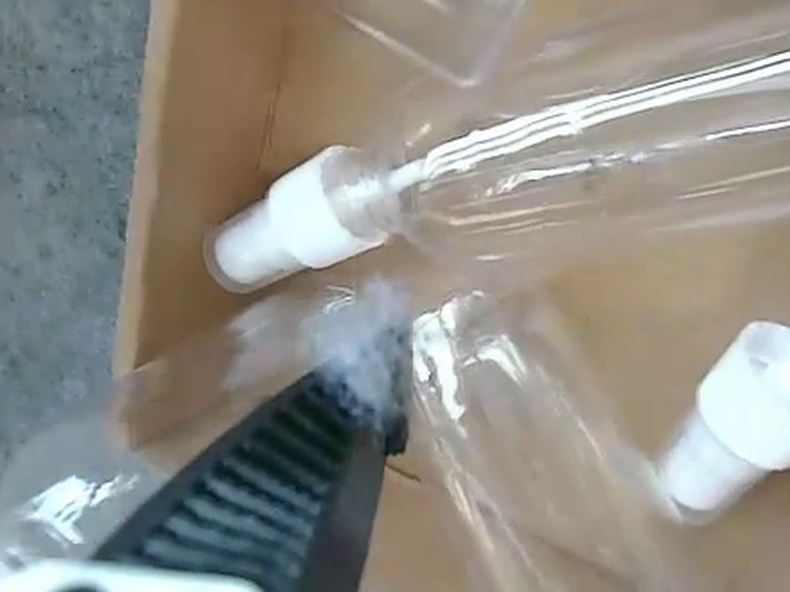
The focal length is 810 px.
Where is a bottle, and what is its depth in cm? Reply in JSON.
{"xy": [783, 88], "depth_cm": 14.9}
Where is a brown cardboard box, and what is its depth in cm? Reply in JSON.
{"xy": [259, 79], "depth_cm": 18.2}
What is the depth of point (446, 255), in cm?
18.1
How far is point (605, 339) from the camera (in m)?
0.177
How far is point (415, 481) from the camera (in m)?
0.198
